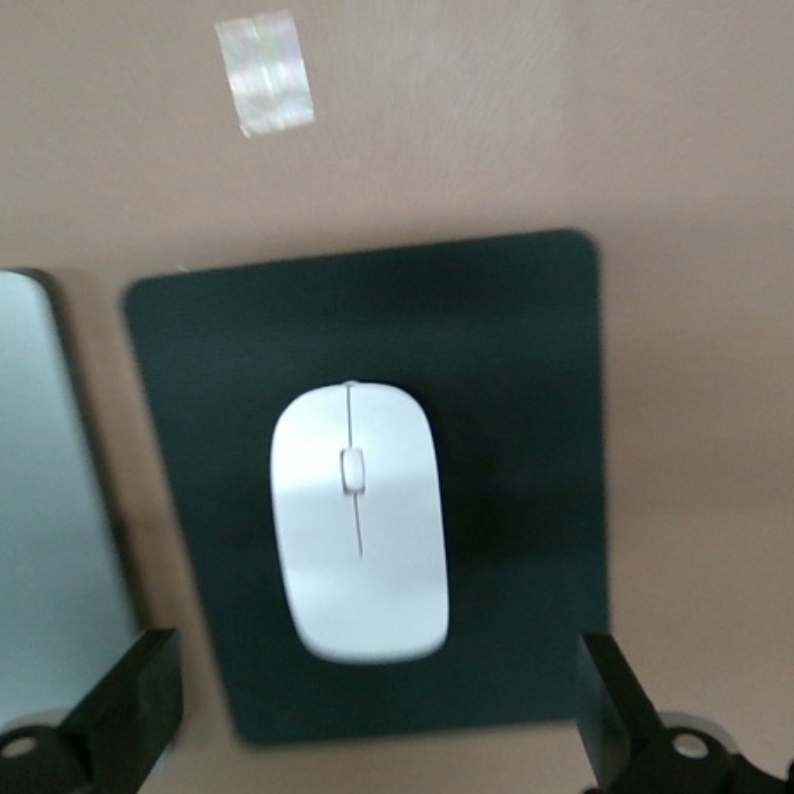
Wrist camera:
remaining stroke from the jaw tips to the white mouse near (354, 460) ... 85 millimeters.
left or right from the fingertips to the white mouse near (354, 460) ... Left.
up-down alignment to the white mouse near (354, 460), tool frame ... 31 millimeters up.
